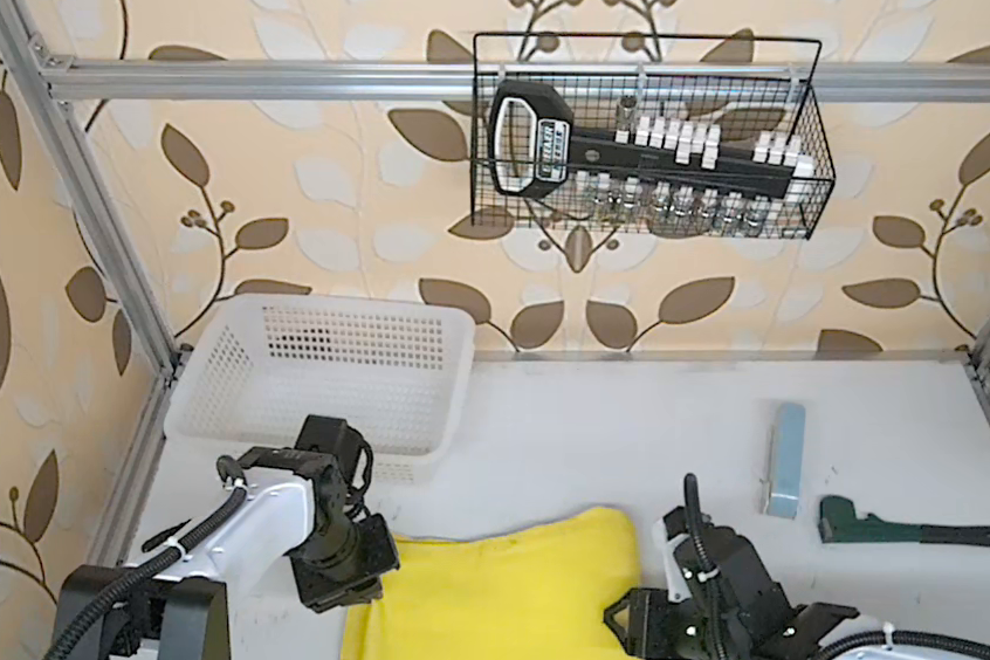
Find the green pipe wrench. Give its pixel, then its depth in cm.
(840, 521), 104.5 cm
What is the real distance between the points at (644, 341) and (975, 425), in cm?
46.0
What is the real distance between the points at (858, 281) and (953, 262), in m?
0.117
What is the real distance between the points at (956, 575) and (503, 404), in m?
0.618
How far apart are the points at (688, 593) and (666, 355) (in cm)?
59.1
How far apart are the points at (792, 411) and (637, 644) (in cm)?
44.5
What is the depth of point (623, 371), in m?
1.236
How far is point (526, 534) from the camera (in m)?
1.000
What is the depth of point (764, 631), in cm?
70.5
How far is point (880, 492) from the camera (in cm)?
106.7
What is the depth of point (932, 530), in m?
1.071
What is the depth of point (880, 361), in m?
1.255
